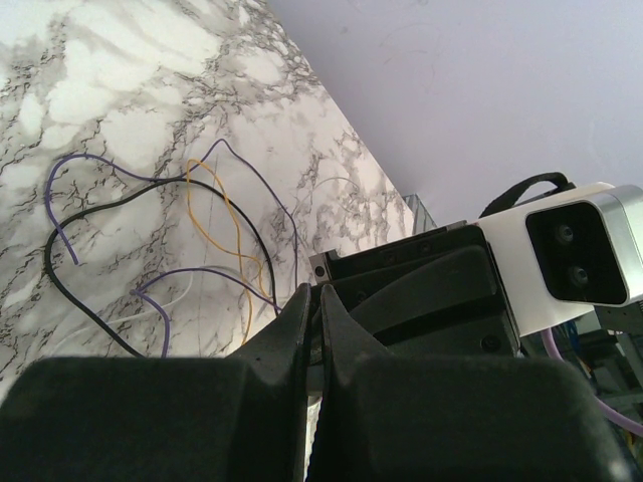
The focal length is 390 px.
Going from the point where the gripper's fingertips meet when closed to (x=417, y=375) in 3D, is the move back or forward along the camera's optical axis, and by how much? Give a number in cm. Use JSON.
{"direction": "back", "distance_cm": 11.7}

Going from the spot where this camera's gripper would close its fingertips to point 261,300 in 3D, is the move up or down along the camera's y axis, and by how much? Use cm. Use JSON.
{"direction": "down", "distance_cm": 2.9}

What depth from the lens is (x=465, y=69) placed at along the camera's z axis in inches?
24.72

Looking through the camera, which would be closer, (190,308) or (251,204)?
(190,308)

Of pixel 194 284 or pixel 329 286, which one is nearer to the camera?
pixel 329 286

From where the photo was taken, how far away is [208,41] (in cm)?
40.8

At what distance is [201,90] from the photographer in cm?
36.5

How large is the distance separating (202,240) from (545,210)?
0.224 metres

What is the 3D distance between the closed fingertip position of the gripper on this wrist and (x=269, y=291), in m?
0.184

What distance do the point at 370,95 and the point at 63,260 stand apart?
23.30 inches

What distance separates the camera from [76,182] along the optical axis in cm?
23.3

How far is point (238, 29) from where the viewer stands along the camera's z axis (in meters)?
0.470

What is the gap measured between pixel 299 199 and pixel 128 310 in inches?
9.18

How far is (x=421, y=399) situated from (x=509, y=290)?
0.167m

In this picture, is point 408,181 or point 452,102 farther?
point 408,181

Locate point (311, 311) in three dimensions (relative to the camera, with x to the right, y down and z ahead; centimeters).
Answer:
(-0.3, 2.1, 11.9)

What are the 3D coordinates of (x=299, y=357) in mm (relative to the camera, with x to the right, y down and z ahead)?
(-4, 24, 81)

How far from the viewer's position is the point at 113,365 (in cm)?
3.3

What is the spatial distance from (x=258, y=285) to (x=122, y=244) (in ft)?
0.371

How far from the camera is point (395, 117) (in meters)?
0.700

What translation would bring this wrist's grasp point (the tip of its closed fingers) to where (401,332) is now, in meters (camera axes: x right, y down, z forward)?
(0.042, 0.022, 0.023)

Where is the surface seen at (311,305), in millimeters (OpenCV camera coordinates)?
(-3, 20, 124)

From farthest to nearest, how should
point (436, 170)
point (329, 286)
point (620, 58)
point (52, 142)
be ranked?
1. point (436, 170)
2. point (620, 58)
3. point (52, 142)
4. point (329, 286)

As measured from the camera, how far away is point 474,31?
0.595 meters

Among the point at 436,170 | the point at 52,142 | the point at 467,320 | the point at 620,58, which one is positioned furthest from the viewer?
the point at 436,170

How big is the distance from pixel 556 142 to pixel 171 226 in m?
0.647

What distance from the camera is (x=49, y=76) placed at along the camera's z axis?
247mm
